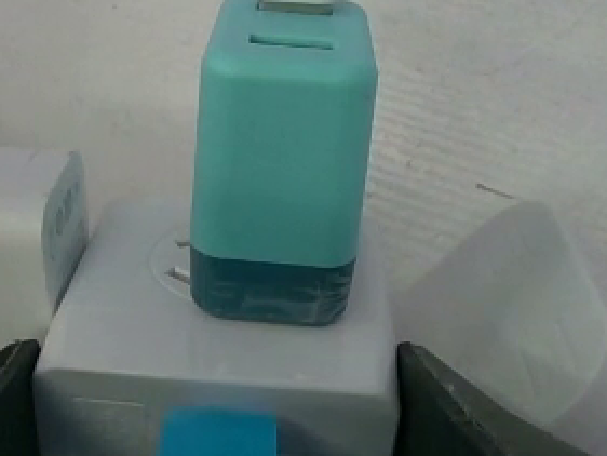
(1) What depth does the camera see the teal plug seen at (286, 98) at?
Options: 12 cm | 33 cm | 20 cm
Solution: 12 cm
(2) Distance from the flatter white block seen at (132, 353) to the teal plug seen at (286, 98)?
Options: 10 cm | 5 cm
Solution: 5 cm
